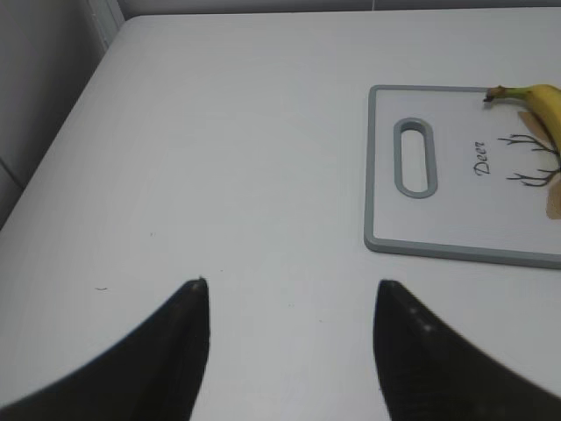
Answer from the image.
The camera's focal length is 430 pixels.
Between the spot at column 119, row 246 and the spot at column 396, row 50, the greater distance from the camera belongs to the spot at column 396, row 50.
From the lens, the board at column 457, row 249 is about 370 millimetres away.
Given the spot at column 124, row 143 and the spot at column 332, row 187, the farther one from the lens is the spot at column 124, row 143.
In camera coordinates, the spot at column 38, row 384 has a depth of 335 millimetres.
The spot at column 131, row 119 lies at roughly 525 millimetres from the camera.
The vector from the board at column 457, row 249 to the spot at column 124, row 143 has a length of 372 millimetres.
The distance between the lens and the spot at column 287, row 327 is 344 millimetres.
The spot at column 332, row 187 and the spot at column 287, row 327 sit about 150 millimetres from each other.
